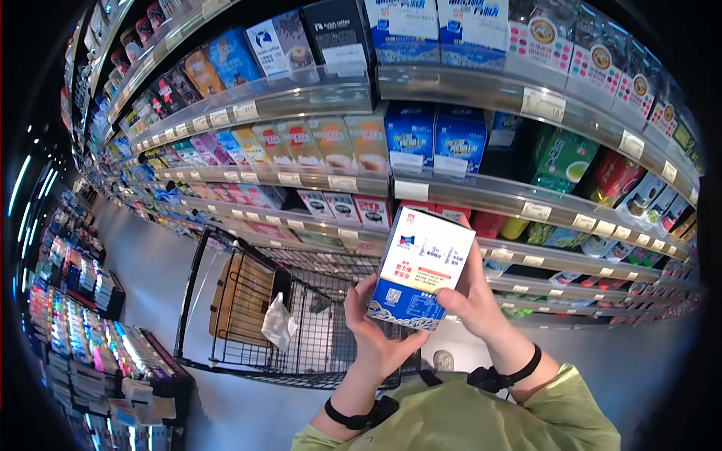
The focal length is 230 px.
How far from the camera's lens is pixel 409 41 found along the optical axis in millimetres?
208

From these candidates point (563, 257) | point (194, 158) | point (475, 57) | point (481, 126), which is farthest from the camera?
point (194, 158)

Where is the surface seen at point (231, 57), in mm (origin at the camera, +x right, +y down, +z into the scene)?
(-225, -295, 267)

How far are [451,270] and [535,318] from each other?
4.622 ft

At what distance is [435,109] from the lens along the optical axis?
333 millimetres

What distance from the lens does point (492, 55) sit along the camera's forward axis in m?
0.184

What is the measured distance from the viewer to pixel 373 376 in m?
0.254

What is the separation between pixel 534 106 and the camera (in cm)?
20.1

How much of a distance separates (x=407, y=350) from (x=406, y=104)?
37.3 cm

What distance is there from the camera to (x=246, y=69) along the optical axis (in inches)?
11.46

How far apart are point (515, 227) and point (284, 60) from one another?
24.74 inches

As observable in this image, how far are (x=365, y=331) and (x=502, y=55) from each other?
36.4 centimetres

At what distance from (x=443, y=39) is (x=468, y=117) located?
15.0cm

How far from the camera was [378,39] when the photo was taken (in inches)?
8.45

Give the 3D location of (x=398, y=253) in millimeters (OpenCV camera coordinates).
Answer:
(35, 24, 225)

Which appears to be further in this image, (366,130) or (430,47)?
(366,130)

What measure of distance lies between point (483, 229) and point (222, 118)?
67.6 cm

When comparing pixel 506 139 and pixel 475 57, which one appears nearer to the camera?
pixel 475 57

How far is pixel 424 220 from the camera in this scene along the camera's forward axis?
218 millimetres

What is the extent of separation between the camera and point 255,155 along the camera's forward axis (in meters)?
0.512

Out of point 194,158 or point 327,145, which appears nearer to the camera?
point 327,145

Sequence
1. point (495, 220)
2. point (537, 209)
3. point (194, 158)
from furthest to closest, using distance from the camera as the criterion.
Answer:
point (194, 158), point (495, 220), point (537, 209)

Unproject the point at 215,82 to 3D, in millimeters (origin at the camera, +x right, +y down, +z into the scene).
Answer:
(-292, -292, 320)
